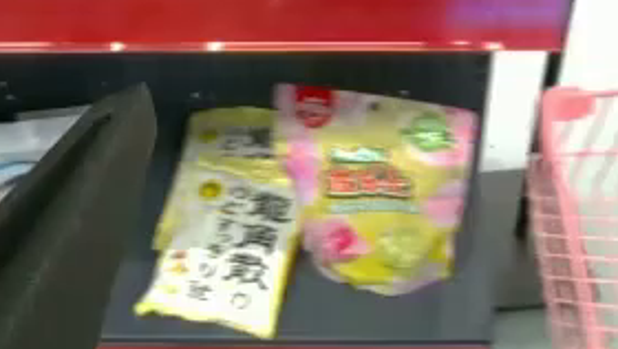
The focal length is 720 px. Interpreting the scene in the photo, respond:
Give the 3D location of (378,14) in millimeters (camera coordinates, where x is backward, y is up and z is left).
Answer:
(-352, 79, -34)

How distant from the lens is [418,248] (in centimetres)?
65.9

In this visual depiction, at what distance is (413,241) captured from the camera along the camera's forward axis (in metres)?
0.65

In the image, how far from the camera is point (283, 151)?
0.64 meters

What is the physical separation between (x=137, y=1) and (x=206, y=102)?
1.669 ft

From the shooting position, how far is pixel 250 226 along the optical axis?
2.428 ft

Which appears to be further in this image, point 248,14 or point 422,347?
point 422,347

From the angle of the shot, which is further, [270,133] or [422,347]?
[270,133]

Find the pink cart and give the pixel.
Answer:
(572, 124)

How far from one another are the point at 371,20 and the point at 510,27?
7.0 cm

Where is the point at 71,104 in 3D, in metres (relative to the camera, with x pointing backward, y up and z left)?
(-0.886, 0.084, 0.282)

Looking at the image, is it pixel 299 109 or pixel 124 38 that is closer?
pixel 124 38

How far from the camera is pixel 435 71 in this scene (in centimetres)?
79.2

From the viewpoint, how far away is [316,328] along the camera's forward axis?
69.4 centimetres

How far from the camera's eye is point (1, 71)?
85.9 centimetres

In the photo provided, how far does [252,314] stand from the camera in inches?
27.31

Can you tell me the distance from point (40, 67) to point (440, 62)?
0.46m

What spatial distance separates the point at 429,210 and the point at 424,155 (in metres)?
0.06
